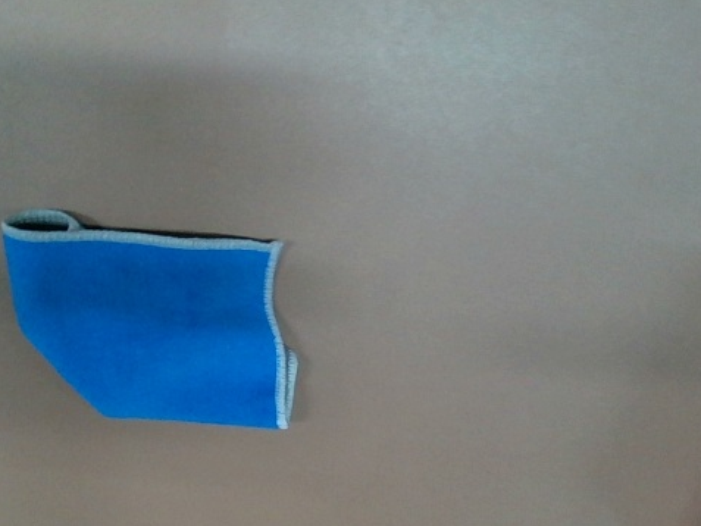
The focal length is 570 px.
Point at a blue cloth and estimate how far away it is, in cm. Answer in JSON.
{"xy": [157, 325], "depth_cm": 36.0}
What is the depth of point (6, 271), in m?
0.365
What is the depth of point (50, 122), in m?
0.324
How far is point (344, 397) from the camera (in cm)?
39.2
